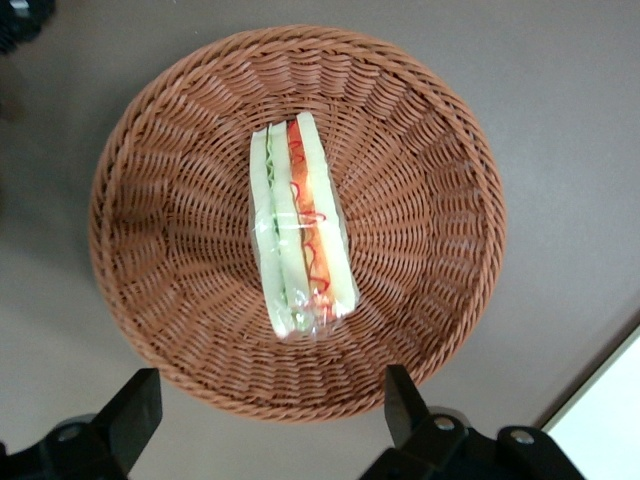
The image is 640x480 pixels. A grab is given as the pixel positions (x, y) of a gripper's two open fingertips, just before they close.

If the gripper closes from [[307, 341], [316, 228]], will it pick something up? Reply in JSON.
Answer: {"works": false, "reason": "slips"}

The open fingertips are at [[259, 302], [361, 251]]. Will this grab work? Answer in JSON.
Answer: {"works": true}

